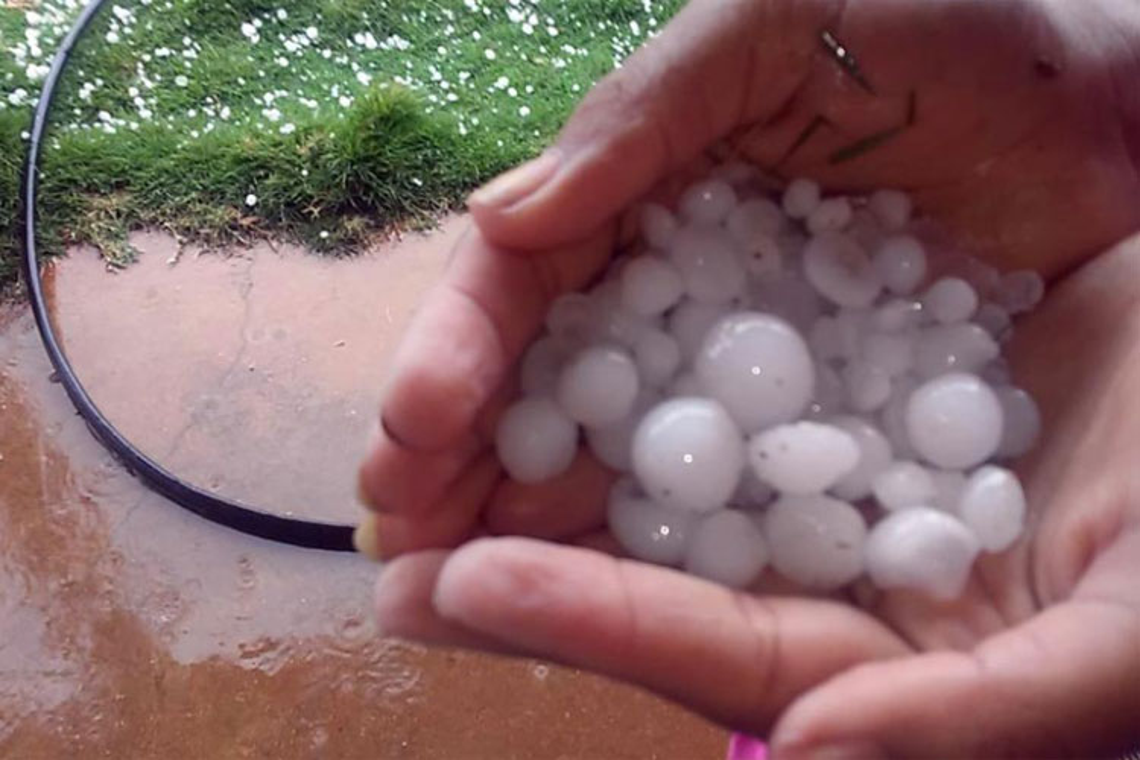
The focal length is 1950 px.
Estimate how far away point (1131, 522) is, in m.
0.278
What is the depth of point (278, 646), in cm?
43.1
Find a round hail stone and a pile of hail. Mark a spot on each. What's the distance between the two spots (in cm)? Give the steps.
Round hail stone: at (757, 370), depth ≈ 30.2 cm
Pile of hail: at (789, 391), depth ≈ 30.3 cm
Gap in the image plane ≈ 0.6 cm
Depth gap = 30.3 − 30.2 = 0.1 cm
Straight-line distance = √(gap in the image plane² + depth gap²) = √(0.6² + 0.1²) = 0.6 cm
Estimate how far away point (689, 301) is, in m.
0.322
